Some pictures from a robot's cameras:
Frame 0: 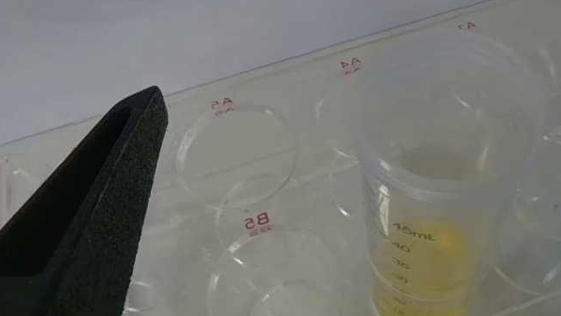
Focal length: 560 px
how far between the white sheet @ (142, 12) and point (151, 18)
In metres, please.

approximately 0.006 metres

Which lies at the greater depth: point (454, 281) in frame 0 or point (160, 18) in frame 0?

point (160, 18) in frame 0

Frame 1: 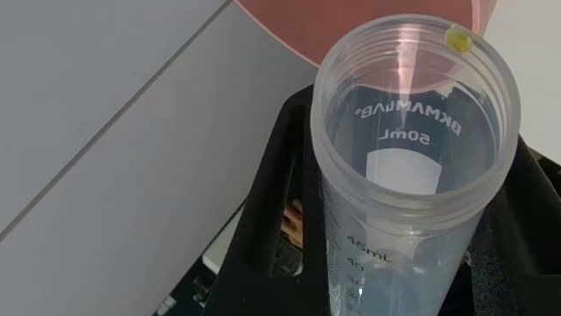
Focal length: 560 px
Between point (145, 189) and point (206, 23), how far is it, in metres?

approximately 0.157 metres

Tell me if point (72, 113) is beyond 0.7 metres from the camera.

no

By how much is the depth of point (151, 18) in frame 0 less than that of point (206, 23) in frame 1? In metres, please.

0.165 metres

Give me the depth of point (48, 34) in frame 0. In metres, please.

approximately 0.273 metres

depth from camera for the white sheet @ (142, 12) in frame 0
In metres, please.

approximately 0.272 metres

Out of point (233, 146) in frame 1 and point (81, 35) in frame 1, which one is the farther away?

point (233, 146) in frame 1

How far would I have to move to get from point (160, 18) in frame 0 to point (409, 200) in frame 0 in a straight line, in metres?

approximately 0.209 metres

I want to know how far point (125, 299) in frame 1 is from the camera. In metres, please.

approximately 0.597 metres

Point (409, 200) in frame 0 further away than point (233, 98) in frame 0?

no

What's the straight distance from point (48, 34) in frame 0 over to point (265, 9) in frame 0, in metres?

approximately 0.103 metres

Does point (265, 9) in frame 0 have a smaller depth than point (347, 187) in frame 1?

no

